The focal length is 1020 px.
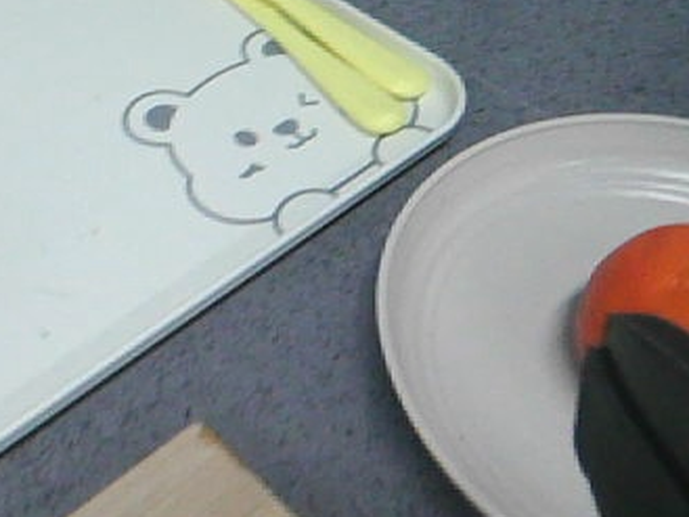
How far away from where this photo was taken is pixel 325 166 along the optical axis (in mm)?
414

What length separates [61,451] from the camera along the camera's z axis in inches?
12.99

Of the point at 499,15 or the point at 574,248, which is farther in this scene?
the point at 499,15

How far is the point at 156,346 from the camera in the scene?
1.176ft

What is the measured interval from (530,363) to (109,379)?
0.14 meters

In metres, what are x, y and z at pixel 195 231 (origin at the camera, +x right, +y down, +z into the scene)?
(-0.056, -0.010, 0.389)

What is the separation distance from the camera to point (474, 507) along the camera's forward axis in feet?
1.08

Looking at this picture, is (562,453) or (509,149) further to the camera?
(509,149)

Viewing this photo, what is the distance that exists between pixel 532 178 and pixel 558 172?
1.0 centimetres

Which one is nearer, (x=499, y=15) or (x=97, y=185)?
(x=97, y=185)

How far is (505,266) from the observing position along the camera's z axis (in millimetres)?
385

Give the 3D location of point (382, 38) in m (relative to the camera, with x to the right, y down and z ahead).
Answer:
(0.017, -0.098, 0.455)

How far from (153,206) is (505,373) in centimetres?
14.4

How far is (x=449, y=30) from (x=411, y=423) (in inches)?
8.33

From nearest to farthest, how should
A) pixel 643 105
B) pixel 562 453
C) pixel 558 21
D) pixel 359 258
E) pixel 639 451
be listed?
pixel 639 451 → pixel 562 453 → pixel 359 258 → pixel 643 105 → pixel 558 21

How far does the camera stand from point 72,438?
334 millimetres

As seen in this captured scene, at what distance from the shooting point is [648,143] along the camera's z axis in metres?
0.41

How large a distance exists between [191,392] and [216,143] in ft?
0.39

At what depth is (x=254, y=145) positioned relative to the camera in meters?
0.42

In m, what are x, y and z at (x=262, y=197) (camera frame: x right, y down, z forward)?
(-0.032, -0.024, 0.401)

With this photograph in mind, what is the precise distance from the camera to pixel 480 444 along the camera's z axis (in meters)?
0.33

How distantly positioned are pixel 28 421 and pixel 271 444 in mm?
77

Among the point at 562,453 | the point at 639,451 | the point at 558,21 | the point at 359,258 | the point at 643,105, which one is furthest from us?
the point at 558,21
